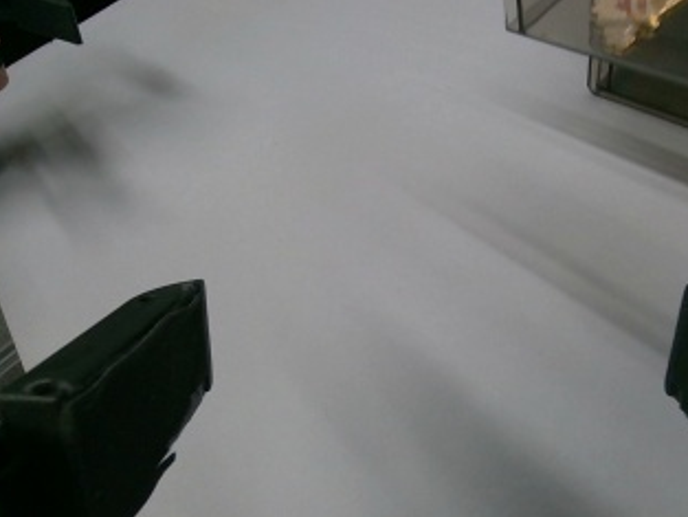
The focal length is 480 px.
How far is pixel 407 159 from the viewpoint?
0.791 ft

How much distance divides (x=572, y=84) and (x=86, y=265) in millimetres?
280

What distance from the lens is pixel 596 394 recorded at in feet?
0.495

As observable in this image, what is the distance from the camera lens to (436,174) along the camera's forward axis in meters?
0.229

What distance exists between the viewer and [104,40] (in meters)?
0.462

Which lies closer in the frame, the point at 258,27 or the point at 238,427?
the point at 238,427

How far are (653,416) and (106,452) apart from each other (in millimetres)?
152

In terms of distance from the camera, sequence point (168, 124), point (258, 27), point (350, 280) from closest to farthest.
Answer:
point (350, 280) < point (168, 124) < point (258, 27)

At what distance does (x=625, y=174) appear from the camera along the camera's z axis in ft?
0.628

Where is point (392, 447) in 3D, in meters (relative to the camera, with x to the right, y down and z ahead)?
(0.017, 0.067, 0.167)

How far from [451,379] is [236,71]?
10.89 inches

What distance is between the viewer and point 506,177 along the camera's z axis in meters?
0.213

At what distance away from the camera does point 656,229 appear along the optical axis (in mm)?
173

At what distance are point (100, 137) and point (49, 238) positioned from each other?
0.091m

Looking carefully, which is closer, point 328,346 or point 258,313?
point 328,346

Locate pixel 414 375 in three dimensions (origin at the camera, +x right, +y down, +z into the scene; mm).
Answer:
(27, 44, 178)

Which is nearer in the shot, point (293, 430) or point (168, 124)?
point (293, 430)

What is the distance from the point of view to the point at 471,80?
258 millimetres

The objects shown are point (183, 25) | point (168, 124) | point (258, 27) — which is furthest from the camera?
point (183, 25)

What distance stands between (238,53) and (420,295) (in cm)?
26.1

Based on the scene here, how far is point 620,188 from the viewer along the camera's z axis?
189 mm

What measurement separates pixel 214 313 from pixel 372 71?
0.173m

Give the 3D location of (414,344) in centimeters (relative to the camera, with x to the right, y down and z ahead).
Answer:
(2.8, 3.4, 18.5)
